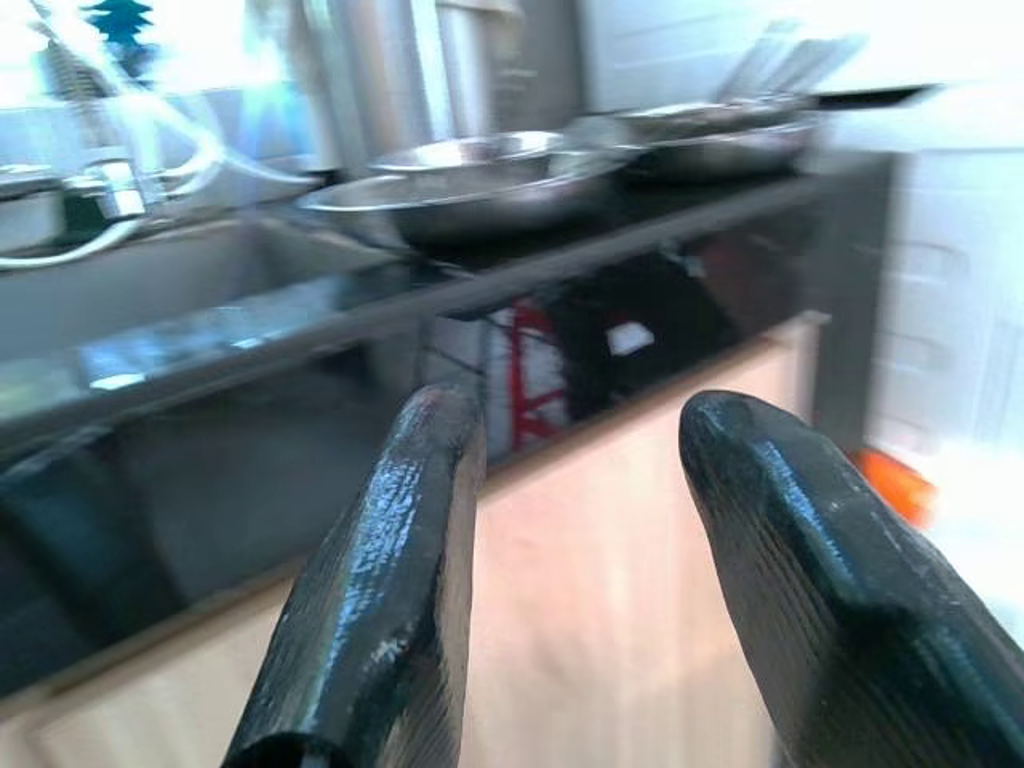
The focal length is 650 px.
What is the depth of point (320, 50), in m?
0.57
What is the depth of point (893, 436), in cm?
59.6
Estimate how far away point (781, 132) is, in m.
0.42
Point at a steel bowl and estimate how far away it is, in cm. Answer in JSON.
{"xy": [573, 184], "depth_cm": 34.4}
